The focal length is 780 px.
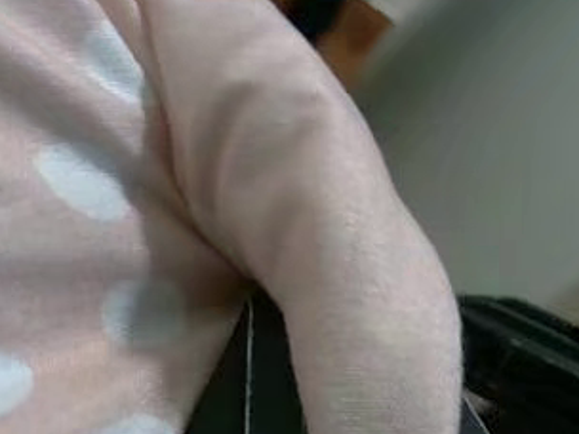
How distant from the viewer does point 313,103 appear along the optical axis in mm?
94

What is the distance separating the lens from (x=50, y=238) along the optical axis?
0.300 ft

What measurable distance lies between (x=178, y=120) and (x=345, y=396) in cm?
5.0

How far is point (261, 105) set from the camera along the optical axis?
96 mm

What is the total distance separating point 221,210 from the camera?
3.79 inches

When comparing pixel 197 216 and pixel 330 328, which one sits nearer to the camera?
pixel 330 328

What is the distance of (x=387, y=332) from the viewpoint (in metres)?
0.072

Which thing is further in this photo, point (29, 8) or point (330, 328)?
point (29, 8)

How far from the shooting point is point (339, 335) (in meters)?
0.073

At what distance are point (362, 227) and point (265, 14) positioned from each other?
47 millimetres

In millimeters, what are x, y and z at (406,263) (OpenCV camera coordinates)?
(12, 5, 79)

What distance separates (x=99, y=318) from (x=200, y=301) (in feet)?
0.047

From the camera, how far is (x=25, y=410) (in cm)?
8.2

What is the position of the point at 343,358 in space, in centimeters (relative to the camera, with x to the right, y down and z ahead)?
(0.5, 1.3, 7.1)

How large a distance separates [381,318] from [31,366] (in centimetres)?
4.0

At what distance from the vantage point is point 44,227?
0.091 metres

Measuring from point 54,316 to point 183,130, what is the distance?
1.19 inches

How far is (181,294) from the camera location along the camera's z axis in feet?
0.333

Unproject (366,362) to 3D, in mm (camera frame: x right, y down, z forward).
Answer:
(7, 13, 71)

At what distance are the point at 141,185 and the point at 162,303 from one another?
0.65 inches
